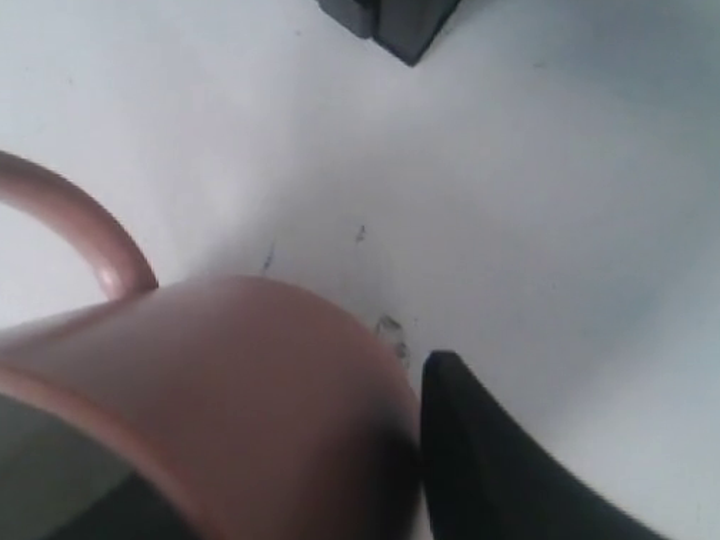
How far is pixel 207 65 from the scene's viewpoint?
16.3 centimetres

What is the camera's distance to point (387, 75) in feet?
0.536

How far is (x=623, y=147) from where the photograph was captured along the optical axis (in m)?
0.164

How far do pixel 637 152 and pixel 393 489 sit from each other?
0.116 metres

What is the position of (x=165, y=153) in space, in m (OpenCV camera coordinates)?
(-0.046, -0.028, 0.164)

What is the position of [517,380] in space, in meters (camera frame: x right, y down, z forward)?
(0.036, 0.025, 0.166)

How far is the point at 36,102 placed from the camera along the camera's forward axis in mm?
164

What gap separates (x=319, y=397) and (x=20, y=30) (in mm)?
123

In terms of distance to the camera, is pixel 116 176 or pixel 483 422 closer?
pixel 483 422

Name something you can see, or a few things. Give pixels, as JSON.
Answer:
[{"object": "pink mug", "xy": [240, 392]}]

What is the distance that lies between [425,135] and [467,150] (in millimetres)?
11

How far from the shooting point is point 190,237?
0.165 m

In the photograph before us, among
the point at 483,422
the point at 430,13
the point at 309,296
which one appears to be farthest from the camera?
the point at 309,296

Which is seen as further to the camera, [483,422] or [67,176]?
[67,176]

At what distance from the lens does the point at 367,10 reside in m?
0.142

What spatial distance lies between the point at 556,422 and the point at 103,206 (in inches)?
4.56

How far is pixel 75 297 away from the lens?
16.5cm

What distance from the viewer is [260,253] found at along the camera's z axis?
16.5cm
